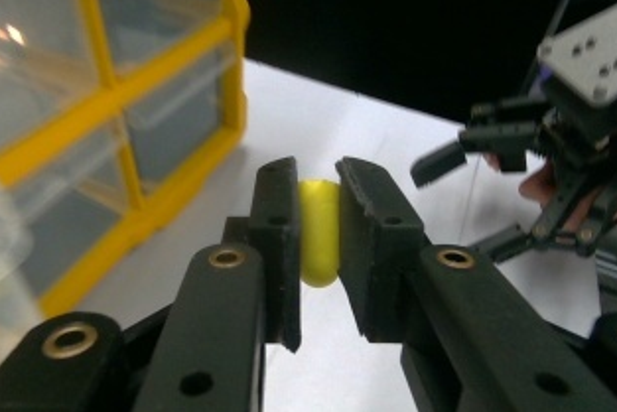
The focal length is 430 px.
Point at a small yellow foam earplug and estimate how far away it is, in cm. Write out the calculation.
Location: (318, 190)
Endpoints: (319, 180), (319, 286)
Apparent size = 286 - 180 = 106 px
Physical size ≈ 2.5 cm
Depth = focal length · physical size / apparent size = 430 · 2.5 / 106 = 10.1 cm
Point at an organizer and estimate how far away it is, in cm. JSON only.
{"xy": [77, 89], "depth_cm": 22.0}
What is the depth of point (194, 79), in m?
0.296
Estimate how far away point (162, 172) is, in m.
0.317
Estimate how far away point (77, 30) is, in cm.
20.5
